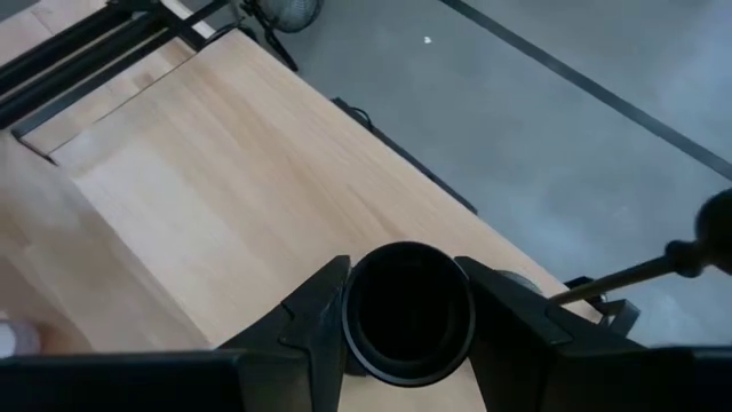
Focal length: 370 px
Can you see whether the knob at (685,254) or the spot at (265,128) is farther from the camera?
The spot at (265,128).
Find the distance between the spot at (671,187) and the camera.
About 141.0 cm.
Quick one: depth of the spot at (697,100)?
About 156.6 cm.
